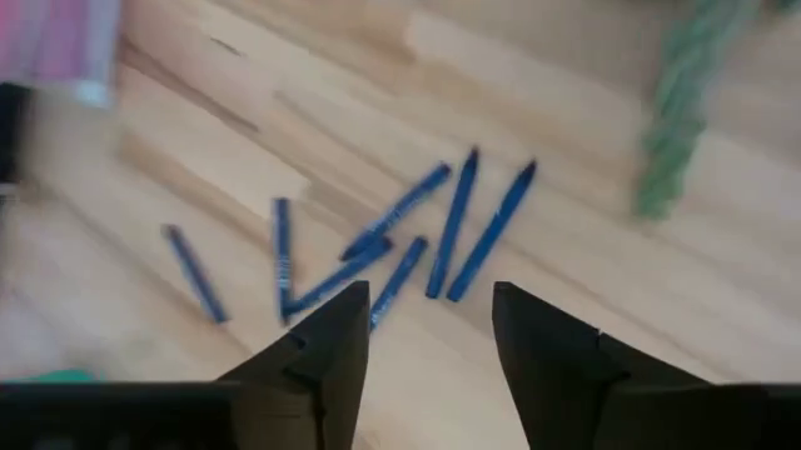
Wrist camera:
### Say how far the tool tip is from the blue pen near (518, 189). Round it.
Roughly 13 centimeters.

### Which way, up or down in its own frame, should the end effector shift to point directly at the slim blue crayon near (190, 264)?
Down.

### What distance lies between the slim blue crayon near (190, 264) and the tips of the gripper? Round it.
Roughly 26 centimeters.

